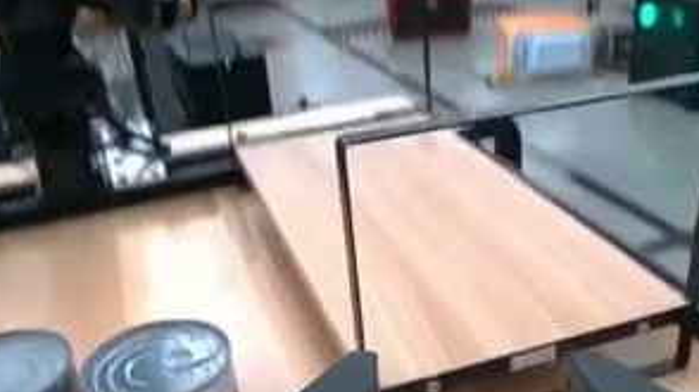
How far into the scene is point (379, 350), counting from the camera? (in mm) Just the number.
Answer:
415
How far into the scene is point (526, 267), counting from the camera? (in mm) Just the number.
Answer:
479
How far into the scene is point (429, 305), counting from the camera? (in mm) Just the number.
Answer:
449
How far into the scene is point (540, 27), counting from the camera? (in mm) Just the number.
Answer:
3856
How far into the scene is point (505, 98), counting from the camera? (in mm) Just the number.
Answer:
3625
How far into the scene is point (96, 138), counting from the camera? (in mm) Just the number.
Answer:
733
